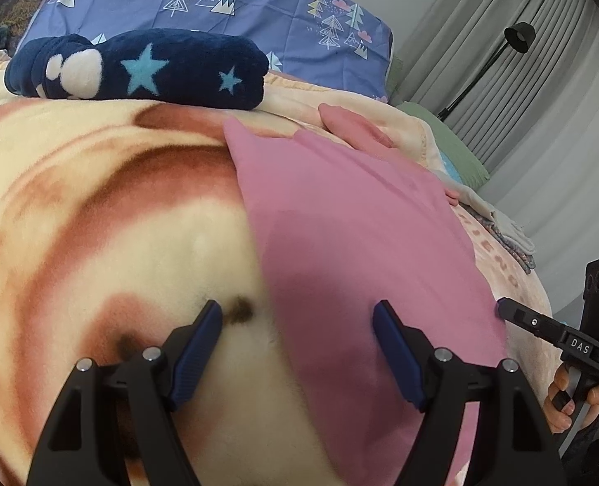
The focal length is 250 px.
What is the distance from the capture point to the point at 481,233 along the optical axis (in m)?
0.323

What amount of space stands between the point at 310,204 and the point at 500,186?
1138 mm

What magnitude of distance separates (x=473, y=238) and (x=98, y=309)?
0.407 m

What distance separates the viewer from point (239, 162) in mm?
164

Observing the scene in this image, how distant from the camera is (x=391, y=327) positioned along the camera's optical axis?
0.098 metres

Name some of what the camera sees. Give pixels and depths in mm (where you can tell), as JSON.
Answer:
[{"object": "black floor lamp", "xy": [519, 33]}, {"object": "plush cream-and-peach fleece blanket", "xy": [89, 206], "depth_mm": 106}, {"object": "flat pink knit garment", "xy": [358, 244], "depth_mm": 152}]

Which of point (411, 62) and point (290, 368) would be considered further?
point (411, 62)

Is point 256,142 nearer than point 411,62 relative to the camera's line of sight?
Yes

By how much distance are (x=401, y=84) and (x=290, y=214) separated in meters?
1.506

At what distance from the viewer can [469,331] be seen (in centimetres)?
14.0

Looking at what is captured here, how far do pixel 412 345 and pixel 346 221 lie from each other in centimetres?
9.5

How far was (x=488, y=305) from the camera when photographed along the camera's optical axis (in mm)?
166

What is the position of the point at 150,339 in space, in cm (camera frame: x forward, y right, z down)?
(8.9, -6.4, 4.2)

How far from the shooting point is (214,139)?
18.4 centimetres

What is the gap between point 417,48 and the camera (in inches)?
40.56

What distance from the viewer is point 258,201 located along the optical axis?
0.149 m

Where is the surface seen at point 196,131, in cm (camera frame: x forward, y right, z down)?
(18.1, -8.5, -9.2)

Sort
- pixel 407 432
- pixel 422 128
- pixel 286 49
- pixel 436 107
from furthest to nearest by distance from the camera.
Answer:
pixel 436 107, pixel 286 49, pixel 422 128, pixel 407 432
